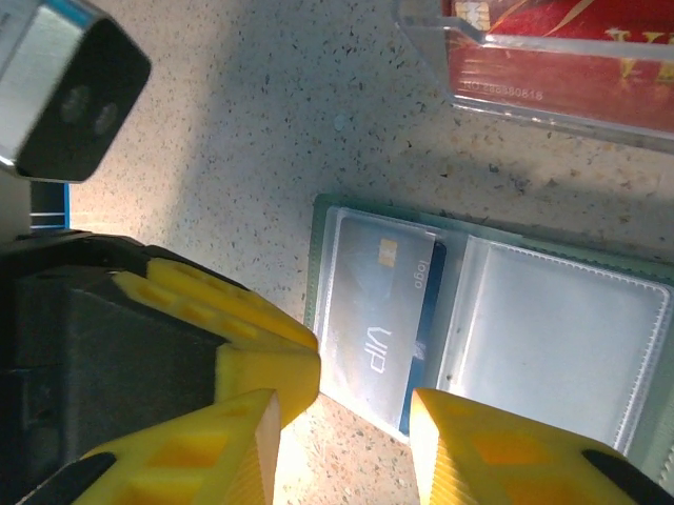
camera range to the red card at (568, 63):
10.7 centimeters.
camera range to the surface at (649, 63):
9.6 centimeters.
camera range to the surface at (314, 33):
20.5 centimeters.
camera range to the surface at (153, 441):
6.7 centimeters.
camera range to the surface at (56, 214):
57.0 centimeters.
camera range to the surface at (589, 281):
12.5 centimeters.
